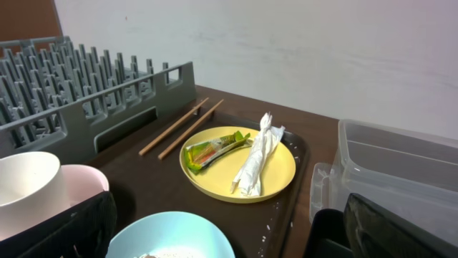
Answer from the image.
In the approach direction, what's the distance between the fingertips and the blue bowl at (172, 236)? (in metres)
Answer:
Around 0.098 m to go.
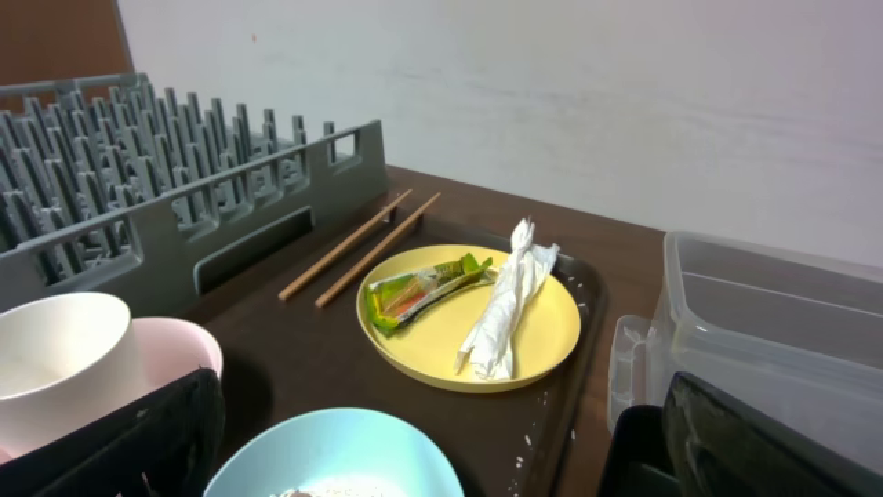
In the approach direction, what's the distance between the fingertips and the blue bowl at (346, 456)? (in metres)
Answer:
Around 0.099 m to go.
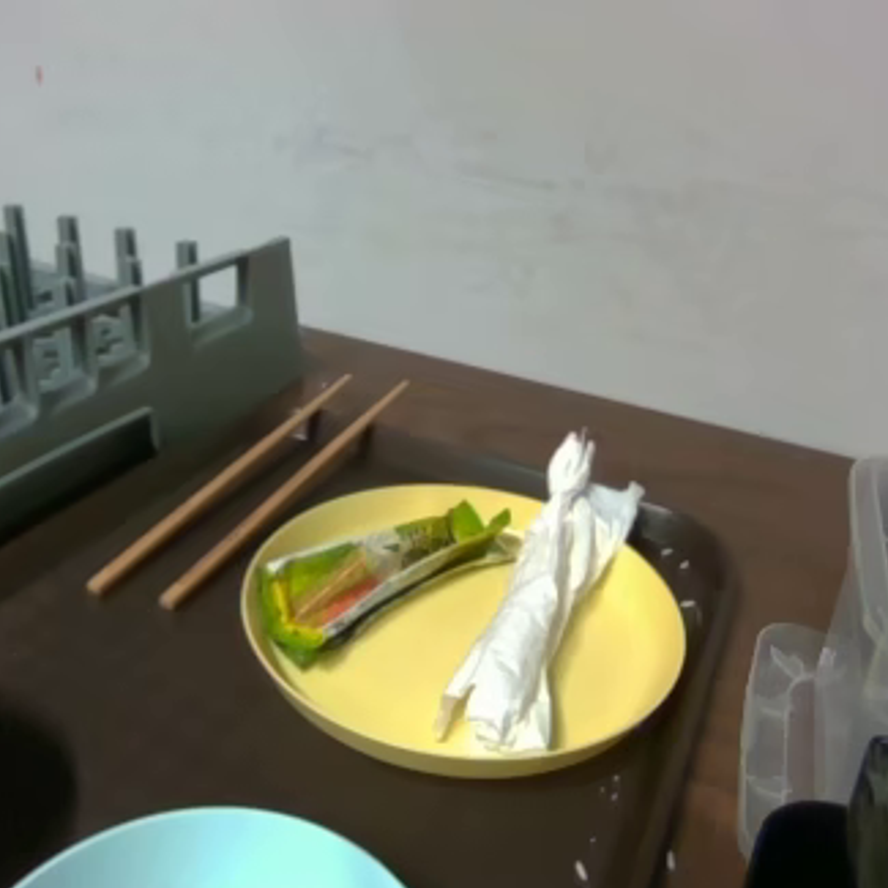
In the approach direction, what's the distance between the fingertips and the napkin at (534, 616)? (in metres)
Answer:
Around 0.221 m to go.
